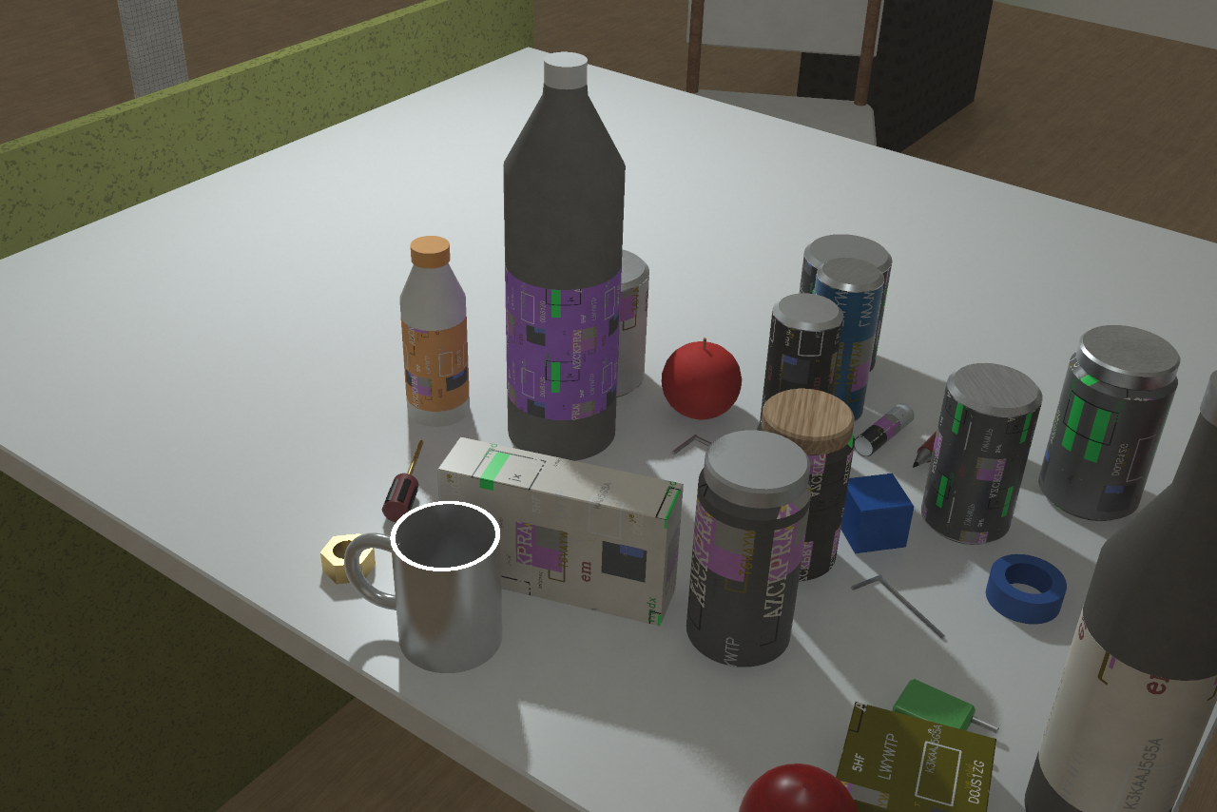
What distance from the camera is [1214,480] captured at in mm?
617

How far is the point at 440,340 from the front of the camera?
1.03 metres

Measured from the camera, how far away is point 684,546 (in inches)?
37.91

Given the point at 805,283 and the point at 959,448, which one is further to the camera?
the point at 805,283

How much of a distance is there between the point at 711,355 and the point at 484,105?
0.72 metres

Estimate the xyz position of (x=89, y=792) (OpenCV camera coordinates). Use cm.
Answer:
(-65.2, 48.6, 165.9)

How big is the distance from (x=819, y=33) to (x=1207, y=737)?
2315 mm

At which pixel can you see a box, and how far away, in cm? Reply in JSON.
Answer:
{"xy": [573, 527], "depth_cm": 86.8}

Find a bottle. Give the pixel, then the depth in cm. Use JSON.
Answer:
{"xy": [434, 337], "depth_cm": 103.1}

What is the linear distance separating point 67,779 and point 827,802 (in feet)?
4.05

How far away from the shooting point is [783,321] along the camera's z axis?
0.98 metres

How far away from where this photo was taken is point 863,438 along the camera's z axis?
105.3cm

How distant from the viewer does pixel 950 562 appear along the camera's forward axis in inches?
37.66

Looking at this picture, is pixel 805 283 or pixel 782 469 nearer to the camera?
pixel 782 469

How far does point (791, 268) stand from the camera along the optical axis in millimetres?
1323

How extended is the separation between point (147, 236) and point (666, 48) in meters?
3.51

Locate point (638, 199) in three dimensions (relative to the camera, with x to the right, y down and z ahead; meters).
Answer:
(0.033, -0.227, 1.446)

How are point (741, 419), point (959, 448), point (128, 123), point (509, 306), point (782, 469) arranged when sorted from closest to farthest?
point (782, 469) → point (959, 448) → point (509, 306) → point (741, 419) → point (128, 123)

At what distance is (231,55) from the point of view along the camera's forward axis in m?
4.43
